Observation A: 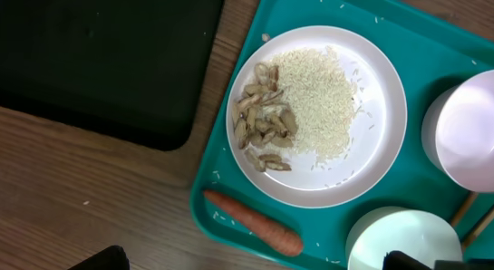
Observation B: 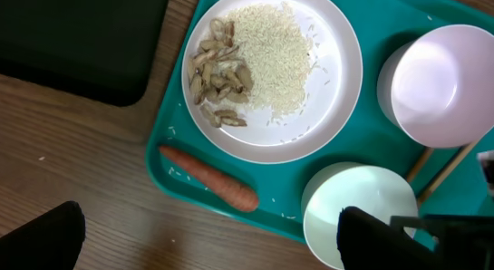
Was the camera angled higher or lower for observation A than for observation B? Higher
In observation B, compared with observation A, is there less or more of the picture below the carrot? More
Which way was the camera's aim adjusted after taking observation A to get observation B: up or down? Down
